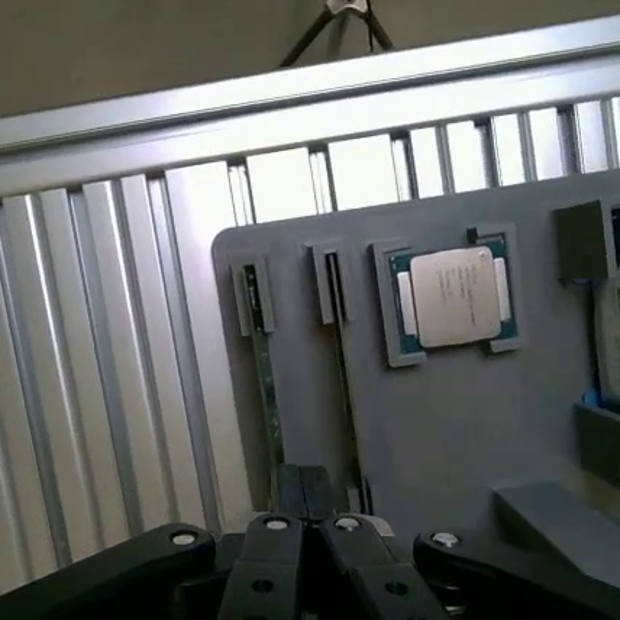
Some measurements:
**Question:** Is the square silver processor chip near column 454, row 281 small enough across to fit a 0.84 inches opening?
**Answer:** nope

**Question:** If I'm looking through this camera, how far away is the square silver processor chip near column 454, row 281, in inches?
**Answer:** 10.1 inches

